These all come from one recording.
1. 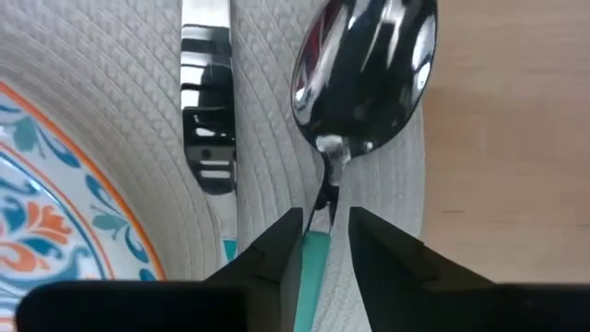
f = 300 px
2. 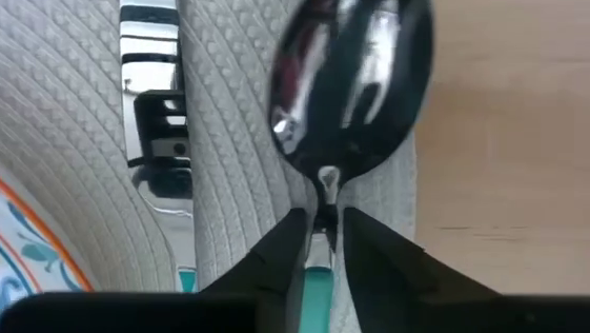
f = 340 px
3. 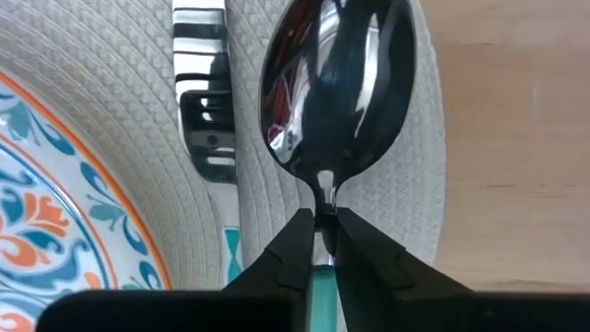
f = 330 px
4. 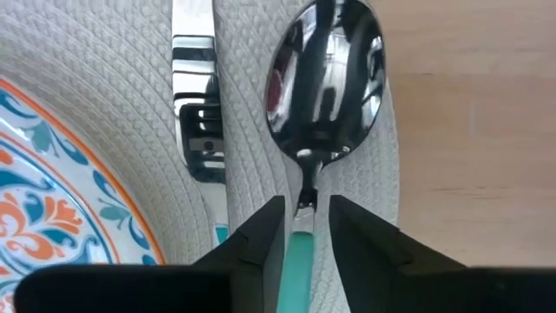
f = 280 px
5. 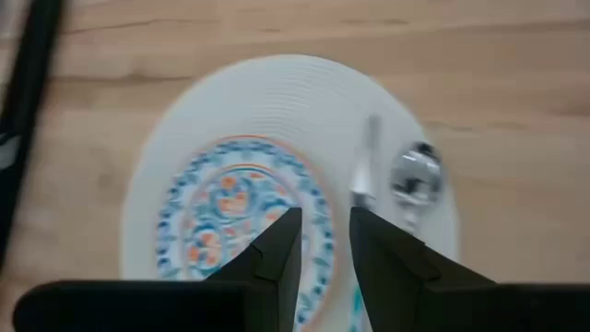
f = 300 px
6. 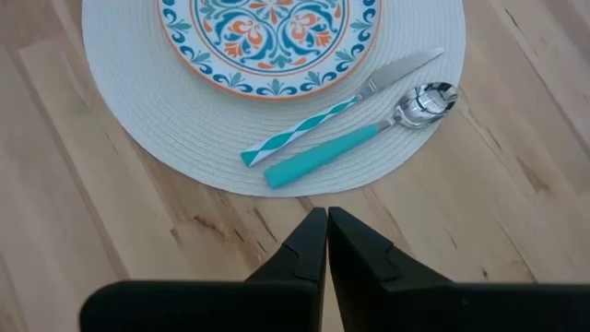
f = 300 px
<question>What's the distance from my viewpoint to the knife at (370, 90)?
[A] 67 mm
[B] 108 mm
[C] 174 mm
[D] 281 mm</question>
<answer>[D]</answer>
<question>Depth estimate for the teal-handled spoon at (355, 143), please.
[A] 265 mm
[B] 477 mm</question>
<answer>[A]</answer>
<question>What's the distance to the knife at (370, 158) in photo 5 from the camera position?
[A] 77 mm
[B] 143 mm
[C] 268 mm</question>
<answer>[C]</answer>
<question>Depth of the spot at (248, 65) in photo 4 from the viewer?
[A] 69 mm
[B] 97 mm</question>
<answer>[B]</answer>
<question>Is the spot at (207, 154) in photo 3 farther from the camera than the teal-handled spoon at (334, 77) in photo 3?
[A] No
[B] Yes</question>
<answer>[B]</answer>
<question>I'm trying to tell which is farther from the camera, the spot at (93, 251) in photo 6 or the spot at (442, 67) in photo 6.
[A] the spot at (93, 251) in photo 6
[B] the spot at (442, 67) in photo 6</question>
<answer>[B]</answer>
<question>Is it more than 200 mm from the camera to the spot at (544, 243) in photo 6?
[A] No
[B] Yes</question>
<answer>[B]</answer>
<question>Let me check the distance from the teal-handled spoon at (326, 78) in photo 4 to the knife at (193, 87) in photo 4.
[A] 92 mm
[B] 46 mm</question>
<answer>[B]</answer>
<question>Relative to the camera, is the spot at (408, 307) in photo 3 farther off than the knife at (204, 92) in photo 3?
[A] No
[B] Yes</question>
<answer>[A]</answer>
